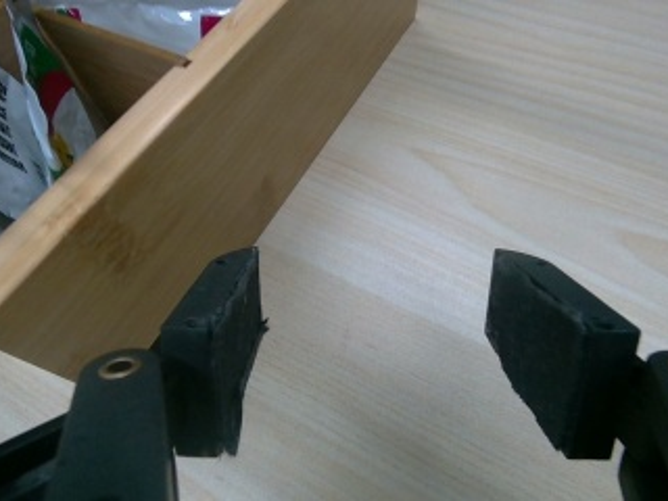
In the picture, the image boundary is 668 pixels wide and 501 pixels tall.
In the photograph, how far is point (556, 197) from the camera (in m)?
0.18

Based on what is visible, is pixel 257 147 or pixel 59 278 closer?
pixel 59 278

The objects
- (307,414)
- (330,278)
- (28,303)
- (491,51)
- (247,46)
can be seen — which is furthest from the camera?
(491,51)

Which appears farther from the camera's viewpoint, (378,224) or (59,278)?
(378,224)

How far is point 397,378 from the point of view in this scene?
149 mm

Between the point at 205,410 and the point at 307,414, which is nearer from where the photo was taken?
the point at 205,410

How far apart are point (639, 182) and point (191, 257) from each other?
0.579 ft

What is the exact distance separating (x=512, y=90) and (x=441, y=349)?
133 mm

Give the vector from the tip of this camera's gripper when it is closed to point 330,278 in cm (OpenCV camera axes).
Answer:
(-1.0, 0.2, 5.6)

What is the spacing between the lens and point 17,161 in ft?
0.40

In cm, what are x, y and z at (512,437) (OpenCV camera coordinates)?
(5.5, 5.8, 13.9)

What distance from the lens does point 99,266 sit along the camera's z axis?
0.350ft

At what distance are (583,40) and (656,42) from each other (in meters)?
0.04

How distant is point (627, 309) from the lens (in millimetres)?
157

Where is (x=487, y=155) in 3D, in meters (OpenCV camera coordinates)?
(0.066, -0.041, 0.194)

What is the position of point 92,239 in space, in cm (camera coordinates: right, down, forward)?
(-5.4, -0.3, 10.2)

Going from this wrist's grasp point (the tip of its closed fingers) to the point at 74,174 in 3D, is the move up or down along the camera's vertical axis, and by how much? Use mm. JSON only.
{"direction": "up", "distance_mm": 26}

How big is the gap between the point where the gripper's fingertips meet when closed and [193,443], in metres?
0.06

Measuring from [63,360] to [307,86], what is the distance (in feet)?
0.39

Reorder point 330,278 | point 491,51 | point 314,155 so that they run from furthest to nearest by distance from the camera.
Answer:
point 491,51
point 314,155
point 330,278

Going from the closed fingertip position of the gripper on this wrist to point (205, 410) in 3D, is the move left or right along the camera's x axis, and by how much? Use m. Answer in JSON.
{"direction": "left", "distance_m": 0.029}

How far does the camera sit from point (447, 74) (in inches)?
8.66

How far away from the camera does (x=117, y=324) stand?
12.1 cm

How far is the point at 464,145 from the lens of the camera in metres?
0.20

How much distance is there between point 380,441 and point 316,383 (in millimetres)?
27

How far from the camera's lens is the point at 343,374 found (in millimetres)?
151

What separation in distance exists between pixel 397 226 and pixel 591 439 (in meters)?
0.12
